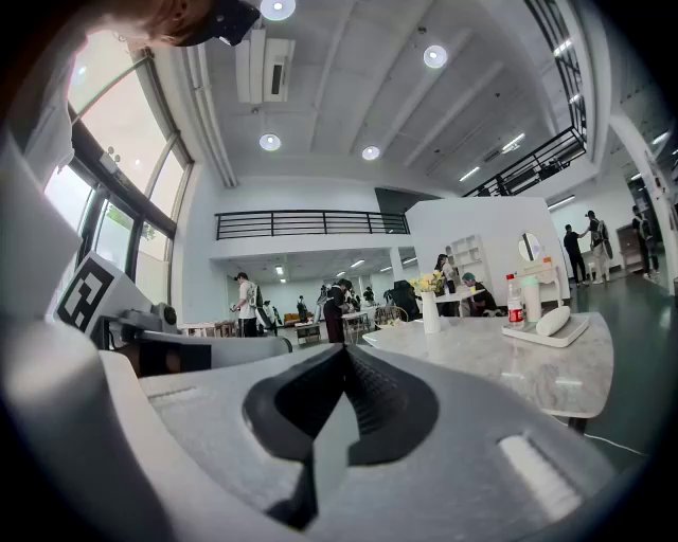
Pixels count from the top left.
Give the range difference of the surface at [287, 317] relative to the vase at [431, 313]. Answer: About 663 cm.
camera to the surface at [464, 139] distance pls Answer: About 433 cm.
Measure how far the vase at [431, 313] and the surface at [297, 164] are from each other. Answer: About 580 cm.
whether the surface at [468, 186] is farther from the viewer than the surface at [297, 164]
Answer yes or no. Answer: Yes.
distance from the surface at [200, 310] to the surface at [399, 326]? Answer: About 414 cm.
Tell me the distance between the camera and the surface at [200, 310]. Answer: About 290 cm.
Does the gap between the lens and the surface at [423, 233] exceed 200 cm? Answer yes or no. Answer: Yes.
